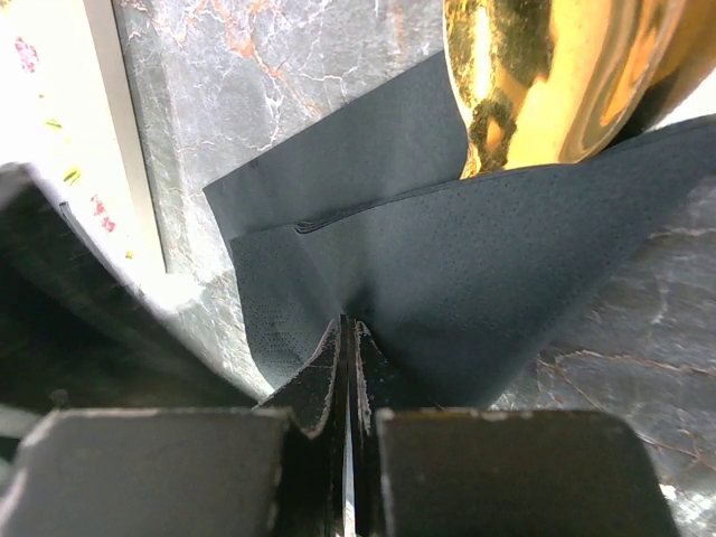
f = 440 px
The actual distance between the gold spoon bowl at (548,78) and the spot at (382,105) is close to 4.4 cm.
The actual distance between the spot at (435,219) and the napkin at (492,269) is close to 1.8 cm.
The actual distance between the spot at (128,340) and the spot at (143,392) is close to 1.6 cm.
The actual distance between the spot at (660,269) and the spot at (333,338) is close to 8.0 cm.
The z-distance from the camera to the gold spoon bowl at (548,78) is 7.3 cm.
Comparing the spot at (128,340) and the napkin at (492,269), the smaller distance from the camera belongs to the napkin at (492,269).
The estimated depth of the spot at (333,338) from the camera is 12.5 cm.
The distance from the camera to the spot at (643,219) comes out to 7.3 cm.
